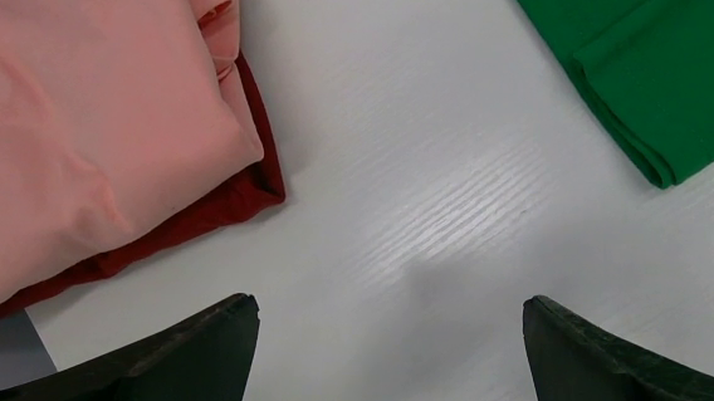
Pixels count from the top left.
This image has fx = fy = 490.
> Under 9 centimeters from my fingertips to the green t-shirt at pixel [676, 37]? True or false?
False
